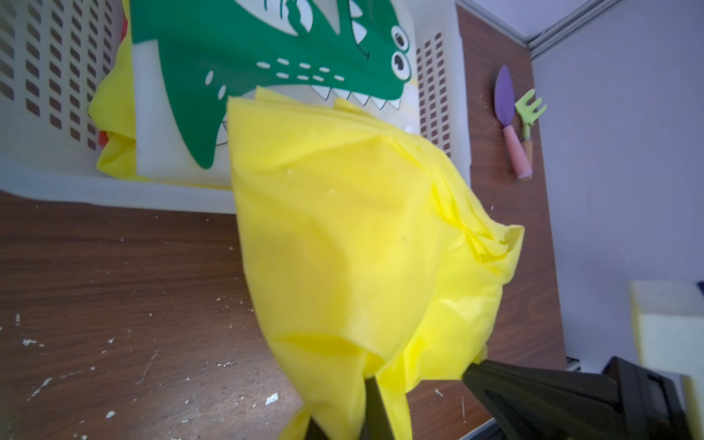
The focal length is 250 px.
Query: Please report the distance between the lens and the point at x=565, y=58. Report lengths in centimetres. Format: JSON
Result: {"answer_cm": 58.7}
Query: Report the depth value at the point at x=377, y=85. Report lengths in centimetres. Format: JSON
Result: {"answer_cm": 22.1}
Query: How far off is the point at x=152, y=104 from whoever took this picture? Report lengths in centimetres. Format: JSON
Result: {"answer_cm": 13.7}
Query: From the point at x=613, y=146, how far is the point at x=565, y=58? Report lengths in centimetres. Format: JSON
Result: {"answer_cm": 23.3}
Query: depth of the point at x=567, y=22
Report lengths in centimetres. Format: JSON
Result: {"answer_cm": 56.1}
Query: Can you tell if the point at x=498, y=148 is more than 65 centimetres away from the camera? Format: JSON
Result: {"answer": false}
